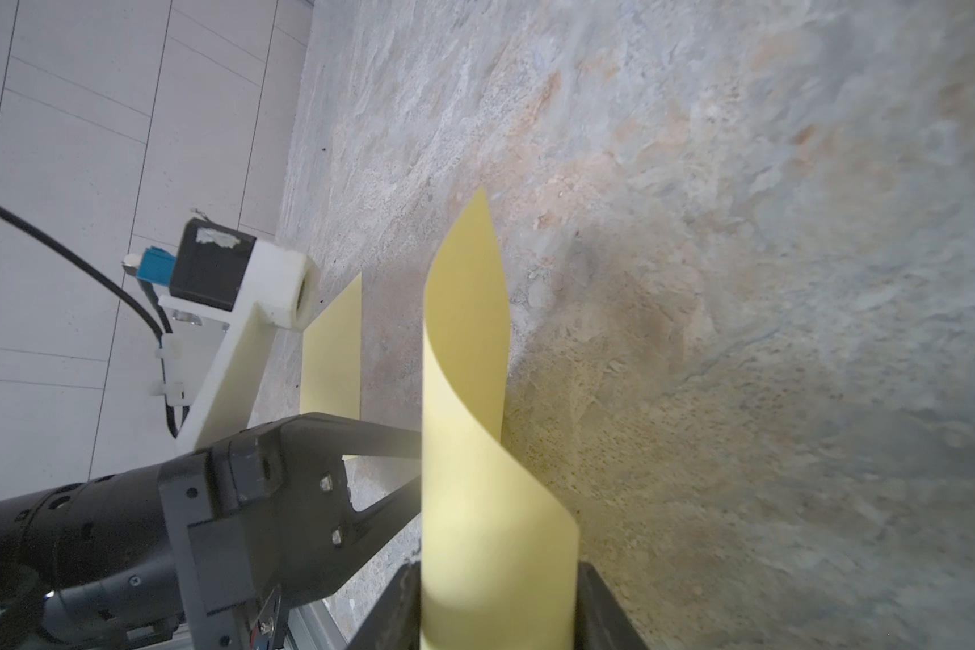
* **the paper located at (478, 608) range from camera:** 0.072 m
* **side shift to align with the paper located at (478, 608):** 0.003 m left
